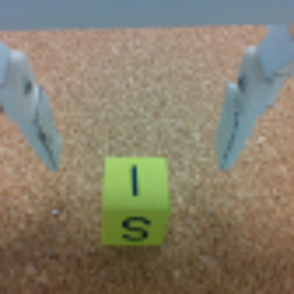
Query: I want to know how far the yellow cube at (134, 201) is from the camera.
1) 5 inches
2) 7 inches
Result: 2
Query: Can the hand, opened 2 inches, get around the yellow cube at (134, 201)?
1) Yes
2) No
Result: 1
